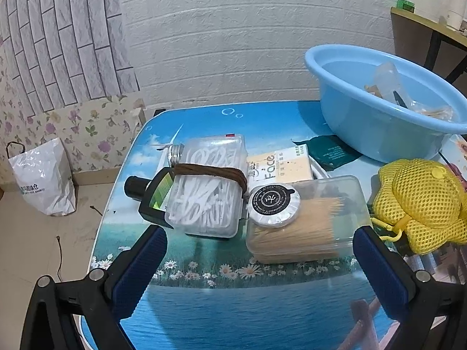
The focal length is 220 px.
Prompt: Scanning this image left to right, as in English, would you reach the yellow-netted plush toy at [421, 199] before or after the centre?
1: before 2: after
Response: 2

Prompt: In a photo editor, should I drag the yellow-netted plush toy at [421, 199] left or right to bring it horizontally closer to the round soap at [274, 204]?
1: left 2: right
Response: 1

